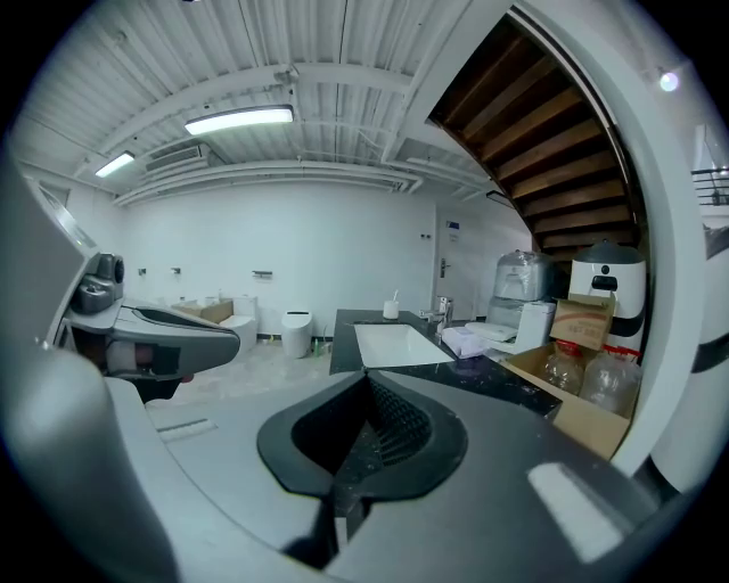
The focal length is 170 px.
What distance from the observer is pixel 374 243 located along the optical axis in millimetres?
2746

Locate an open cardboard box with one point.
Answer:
(576,394)

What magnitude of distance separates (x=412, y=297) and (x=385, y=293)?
0.508 meters

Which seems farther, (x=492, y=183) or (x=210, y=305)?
(x=492, y=183)

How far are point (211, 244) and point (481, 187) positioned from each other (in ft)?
15.027

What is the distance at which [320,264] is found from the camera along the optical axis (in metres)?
2.611

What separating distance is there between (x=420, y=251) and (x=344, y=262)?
1339 mm

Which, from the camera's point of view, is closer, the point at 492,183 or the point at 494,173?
the point at 494,173

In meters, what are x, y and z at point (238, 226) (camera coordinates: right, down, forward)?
(-2.069, -0.995, 2.308)

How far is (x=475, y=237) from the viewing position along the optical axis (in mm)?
3093

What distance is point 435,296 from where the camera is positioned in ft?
9.896

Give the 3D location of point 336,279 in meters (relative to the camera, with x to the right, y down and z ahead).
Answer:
(-0.481, -0.129, 2.675)

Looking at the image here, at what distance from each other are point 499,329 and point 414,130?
6.987 ft

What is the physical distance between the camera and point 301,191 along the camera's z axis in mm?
2460

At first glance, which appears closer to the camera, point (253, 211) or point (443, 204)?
point (253, 211)

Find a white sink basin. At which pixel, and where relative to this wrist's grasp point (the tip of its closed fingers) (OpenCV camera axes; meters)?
[399, 342], offset (0.173, 0.229, 0.752)

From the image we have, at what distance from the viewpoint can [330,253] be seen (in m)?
2.631

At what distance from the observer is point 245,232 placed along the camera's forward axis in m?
2.342

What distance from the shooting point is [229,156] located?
1.920 m
